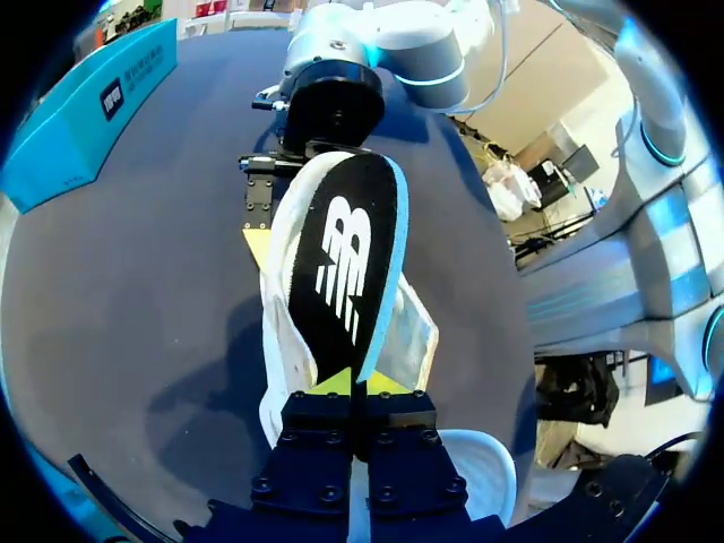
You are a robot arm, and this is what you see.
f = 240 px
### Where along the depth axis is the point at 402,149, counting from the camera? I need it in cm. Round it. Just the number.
33

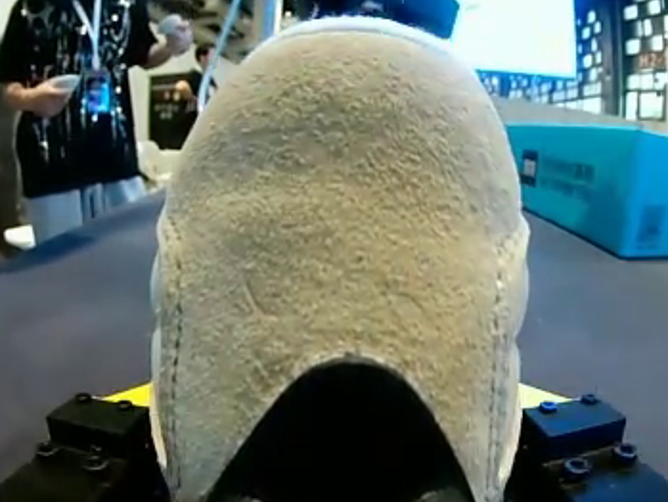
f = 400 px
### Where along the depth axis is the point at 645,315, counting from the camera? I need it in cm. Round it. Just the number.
23

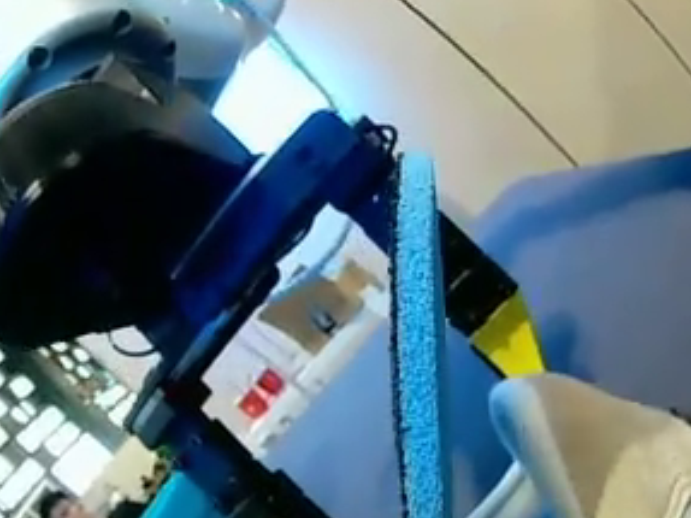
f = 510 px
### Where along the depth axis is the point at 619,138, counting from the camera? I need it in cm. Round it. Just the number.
199

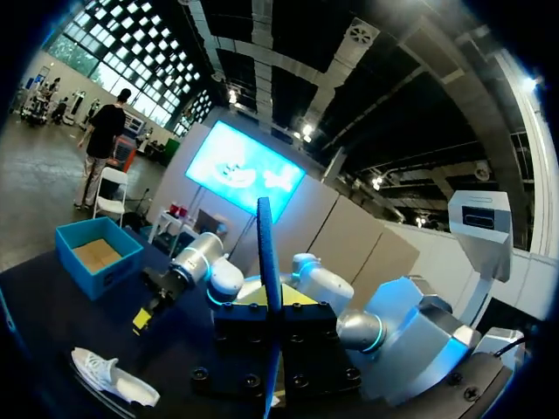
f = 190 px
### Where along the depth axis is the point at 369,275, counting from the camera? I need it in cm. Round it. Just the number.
223

